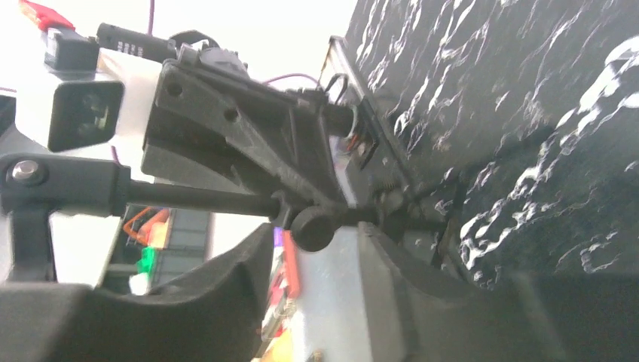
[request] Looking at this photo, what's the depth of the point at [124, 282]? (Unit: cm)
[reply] 252 centimeters, roughly.
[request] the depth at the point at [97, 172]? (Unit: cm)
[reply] The depth is 12 centimeters.
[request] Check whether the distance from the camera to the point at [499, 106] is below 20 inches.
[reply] Yes.
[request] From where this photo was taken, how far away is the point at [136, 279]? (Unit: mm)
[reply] The camera is 2316 millimeters from the point at [136, 279].
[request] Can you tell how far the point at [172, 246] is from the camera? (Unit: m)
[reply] Roughly 2.45 meters from the viewpoint.
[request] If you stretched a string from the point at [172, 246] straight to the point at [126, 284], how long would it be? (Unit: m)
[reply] I get 0.51 meters.
